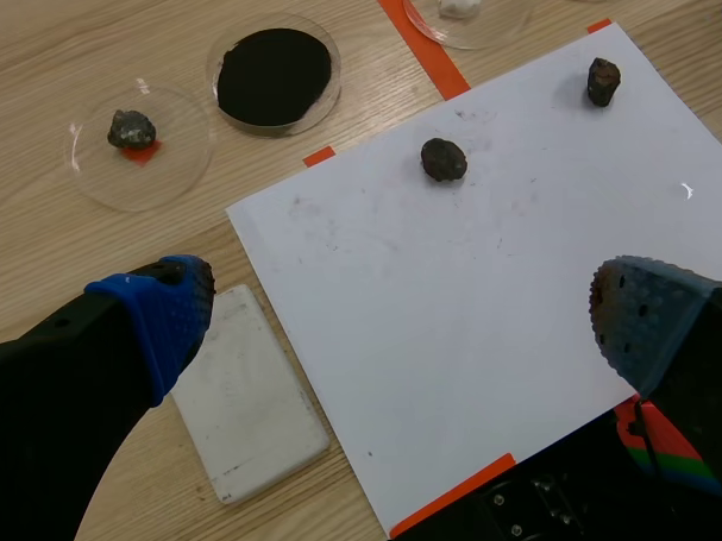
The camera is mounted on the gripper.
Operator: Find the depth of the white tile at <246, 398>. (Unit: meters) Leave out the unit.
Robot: 0.245
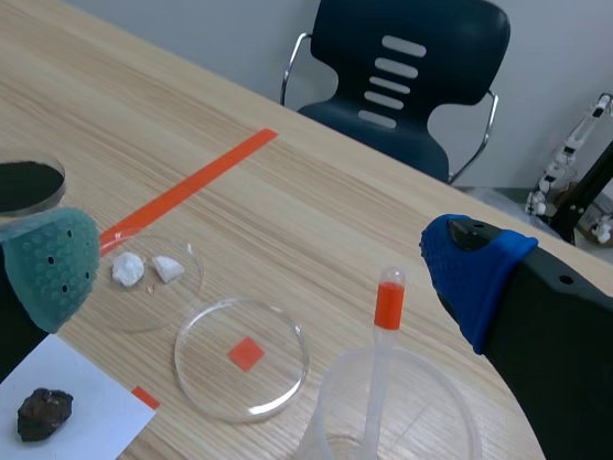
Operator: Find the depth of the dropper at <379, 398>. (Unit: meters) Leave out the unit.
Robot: 0.227
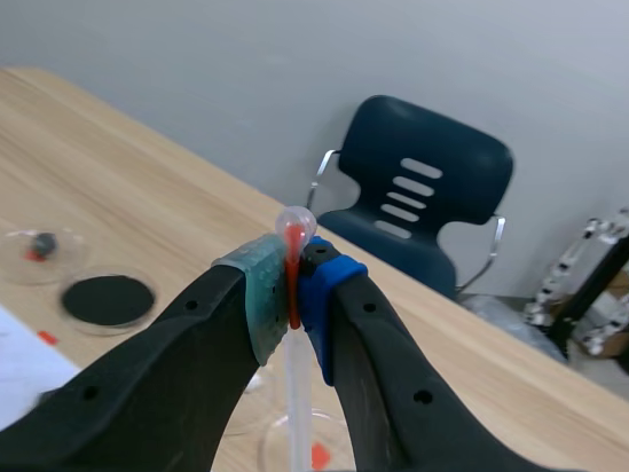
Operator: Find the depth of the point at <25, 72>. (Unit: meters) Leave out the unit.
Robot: 0.819
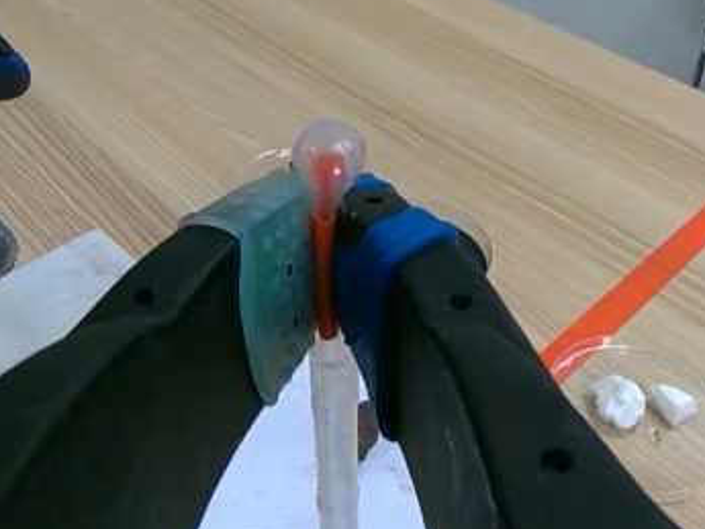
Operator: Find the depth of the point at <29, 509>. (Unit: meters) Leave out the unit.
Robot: 0.066
